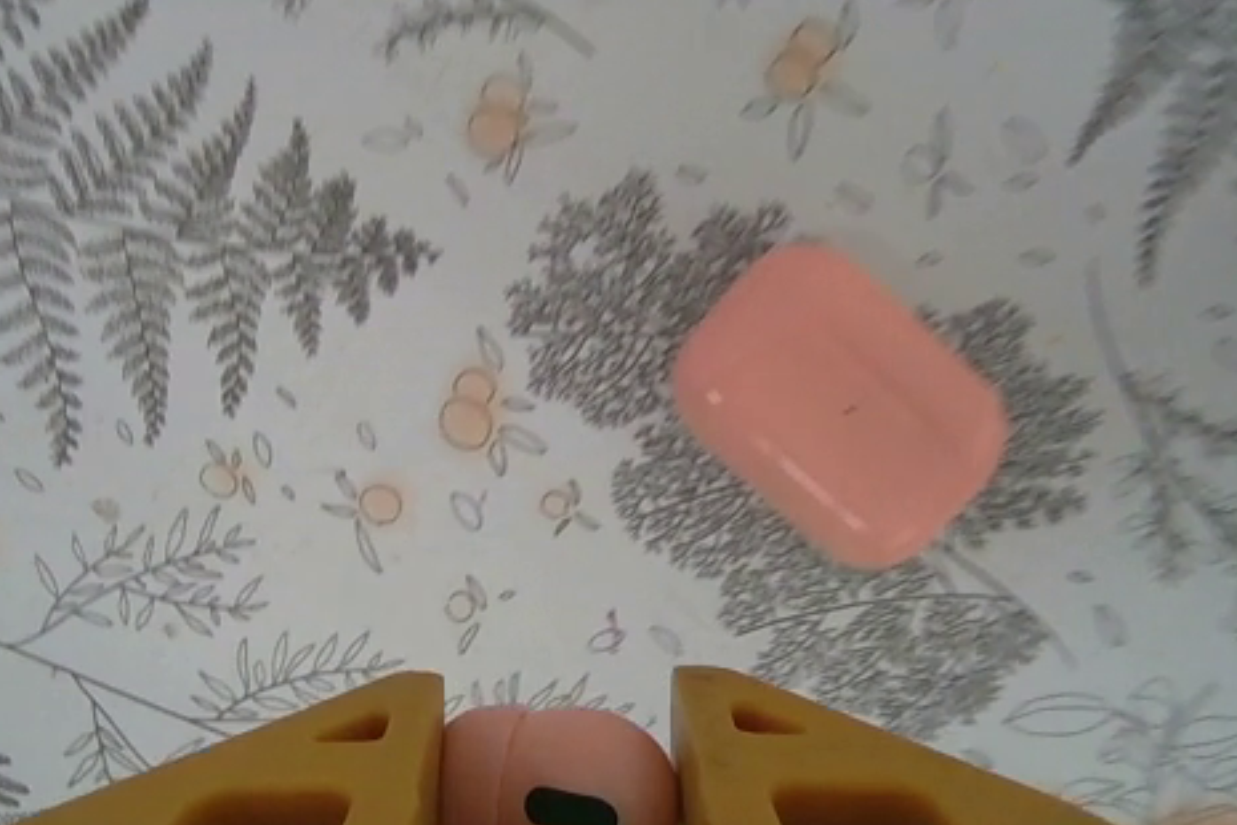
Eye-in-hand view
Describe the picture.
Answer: Yellow gripper jaws hold a rounded pink object with a black oval mark above a pale, plant-patterned surface where a glossy pink case lies.
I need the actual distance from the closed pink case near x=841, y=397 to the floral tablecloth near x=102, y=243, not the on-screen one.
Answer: About 0.152 m.
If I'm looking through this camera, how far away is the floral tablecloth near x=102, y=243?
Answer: About 0.218 m.
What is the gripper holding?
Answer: a rounded pink object with a black oval mark
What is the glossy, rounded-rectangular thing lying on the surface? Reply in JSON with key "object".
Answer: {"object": "pink case"}
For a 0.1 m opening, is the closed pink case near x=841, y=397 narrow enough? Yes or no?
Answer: Yes.
